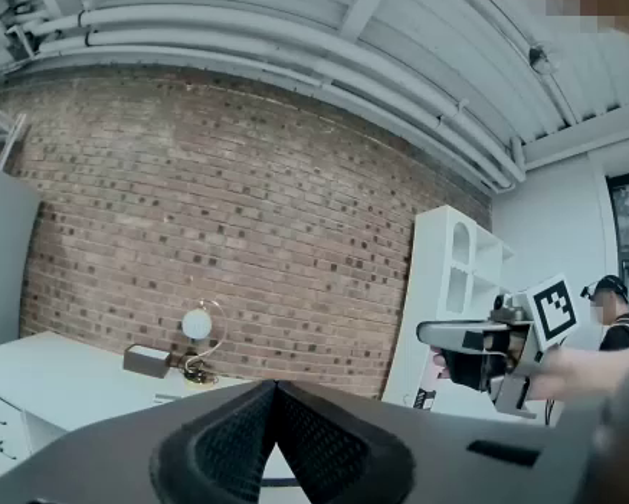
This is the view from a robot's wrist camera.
The camera sees the spot at column 210, row 198 at a depth of 1044 mm.
Relative to the camera, the spot at column 393, row 346 sits at a depth of 1361 mm.
For the spot at column 216, row 329 versus the spot at column 143, row 380, the deeper object is the spot at column 216, row 329.
In the depth comparison of the spot at column 379, row 308 and the spot at column 287, row 392, the closer one is the spot at column 287, row 392.
The distance between the lens and the spot at column 320, row 75 is 1209 mm.
